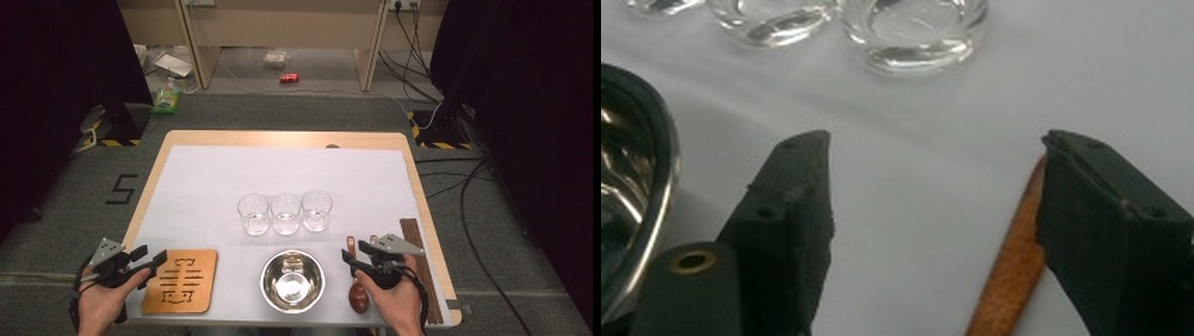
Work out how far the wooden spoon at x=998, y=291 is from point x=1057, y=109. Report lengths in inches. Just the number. 3.1
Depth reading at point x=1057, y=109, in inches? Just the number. 7.7
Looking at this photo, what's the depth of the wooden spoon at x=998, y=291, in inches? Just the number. 6.0
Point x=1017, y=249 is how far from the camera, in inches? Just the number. 6.3
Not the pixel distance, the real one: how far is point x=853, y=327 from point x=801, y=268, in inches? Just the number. 3.5
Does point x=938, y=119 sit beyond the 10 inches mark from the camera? no
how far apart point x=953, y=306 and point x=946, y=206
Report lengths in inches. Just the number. 1.4
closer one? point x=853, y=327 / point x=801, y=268 point x=801, y=268
